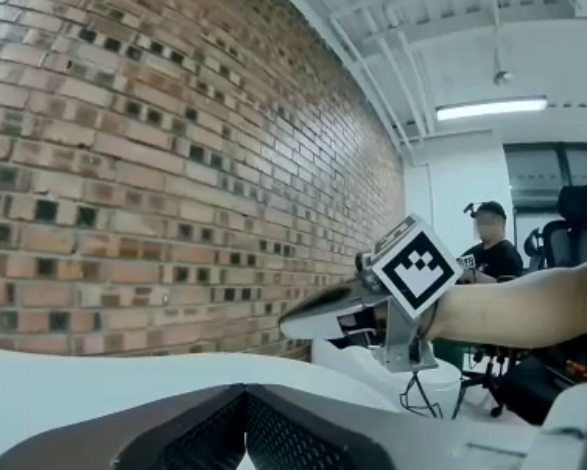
<question>How far is the spot at pixel [214, 419] to the spot at pixel [408, 161]? Use cm. Leave out the unit.</question>
<answer>386.6</answer>
<question>Can you tell how far the spot at pixel [408, 161] is from the camera? Use cm. Leave out the unit.</question>
<answer>335.3</answer>
<question>Which has the larger distance to the camera, the spot at pixel [260, 190] or the spot at pixel [47, 263]?</question>
<answer>spot at pixel [260, 190]</answer>
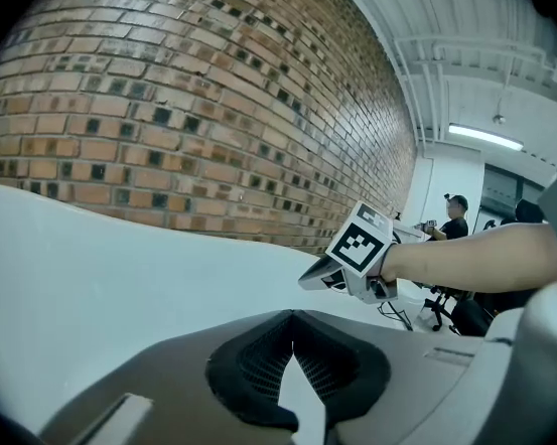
<question>How far is the spot at pixel [245, 157] to the spot at pixel [273, 166]? Use cm. Leave out the unit.</question>
<answer>12.3</answer>
<question>Can you tell how far the spot at pixel [363, 181] is from the camera? Use cm. Leave out the unit.</question>
<answer>105.9</answer>
<question>Which has the larger distance to the camera, the spot at pixel [270, 172] or the spot at pixel [415, 178]?</question>
<answer>spot at pixel [415, 178]</answer>
